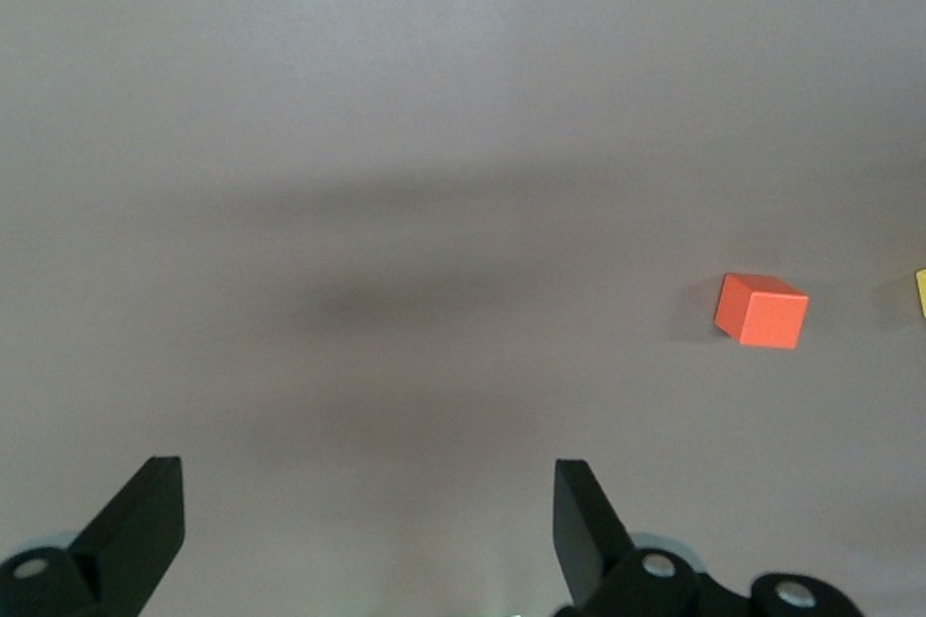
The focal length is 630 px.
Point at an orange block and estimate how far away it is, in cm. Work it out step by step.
Pixel: (761, 309)
Edges: (753, 345), (769, 277)
Span in pixels = sqrt((769 - 753)**2 + (345 - 277)**2) = 70 px
Real span ~ 6.2 cm
Distance = focal length * real span / span in pixels = 630 * 6.2 / 70 = 55.8 cm
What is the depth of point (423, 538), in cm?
62.9
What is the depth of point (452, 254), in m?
0.553
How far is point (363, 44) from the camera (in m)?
0.507
